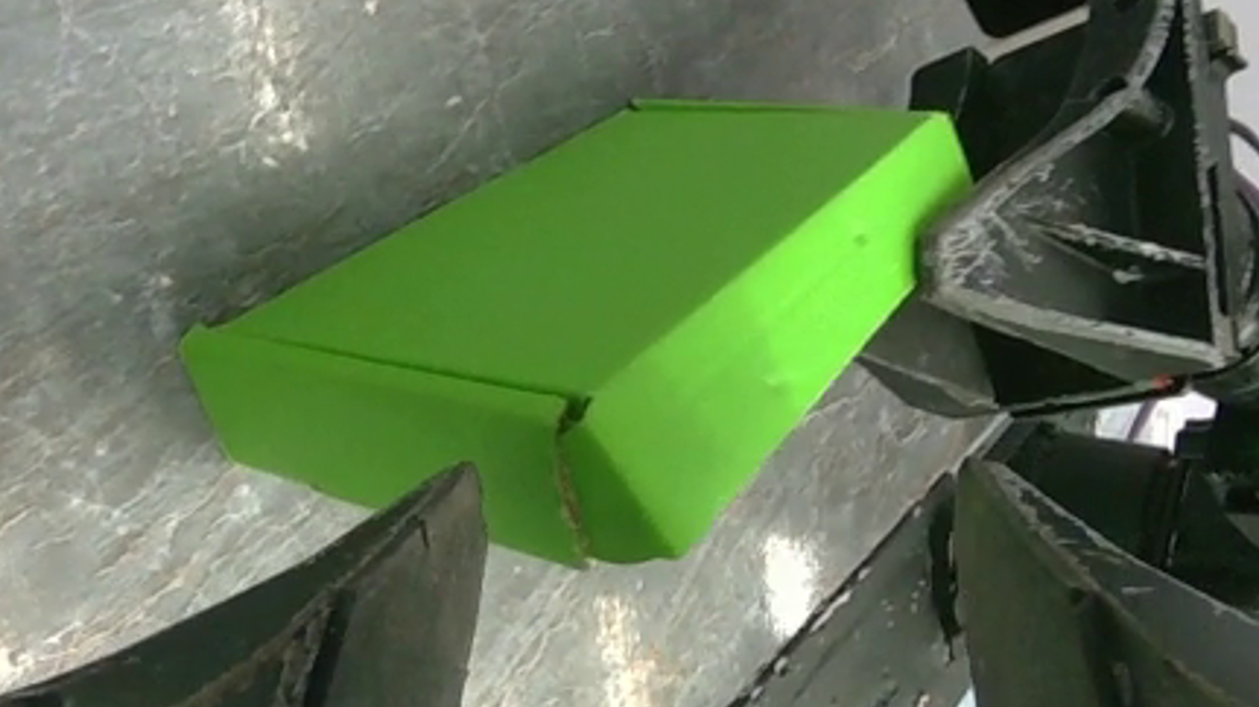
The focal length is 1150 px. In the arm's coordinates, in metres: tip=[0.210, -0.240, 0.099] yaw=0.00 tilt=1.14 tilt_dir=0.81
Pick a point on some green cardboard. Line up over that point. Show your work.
Green cardboard: at (611, 325)
Where the gripper would land: (672, 478)
Offset right in the image ≈ 0.007 m (as if seen from straight overhead; perspective puts the point's pixel left of the landing spot)
Offset up in the image ≈ 0.019 m
Image right, in the arm's axes = (cos(yaw), sin(yaw)) = (cos(0.00), sin(0.00)) = (1.000, 0.000)
Image up, in the arm's axes = (-sin(yaw), cos(yaw)) = (0.000, 1.000)
Move = offset right · image right + offset up · image up = 0.007 · (1.000, 0.000) + 0.019 · (0.000, 1.000) = (0.007, 0.019) m
New position = tip + move = (0.210, -0.240) + (0.007, 0.019) = (0.217, -0.221) m
Length of the move = √(0.007² + 0.019²) = 0.02025 m
Lined up before the move (within 0.02 m)? 0.02025 ≥ 0.02, so no
